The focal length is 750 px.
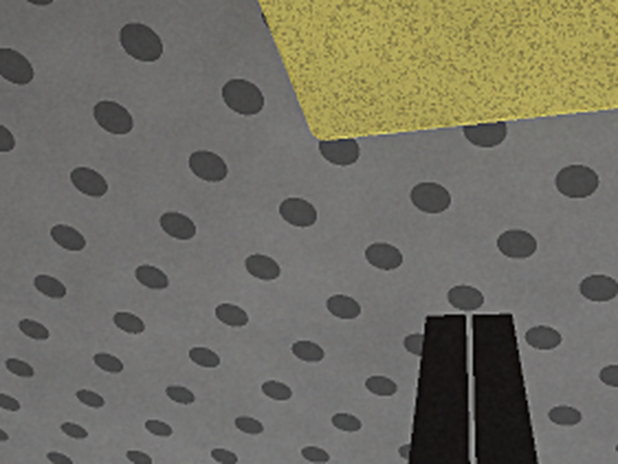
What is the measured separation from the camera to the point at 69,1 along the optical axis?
0.784ft

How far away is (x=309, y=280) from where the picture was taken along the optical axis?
29.8 cm

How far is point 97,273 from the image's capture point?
330mm

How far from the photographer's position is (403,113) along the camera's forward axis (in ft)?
0.653

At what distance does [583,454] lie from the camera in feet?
1.080

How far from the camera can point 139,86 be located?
0.255m

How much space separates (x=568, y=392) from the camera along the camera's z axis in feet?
0.995

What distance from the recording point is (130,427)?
1.344ft
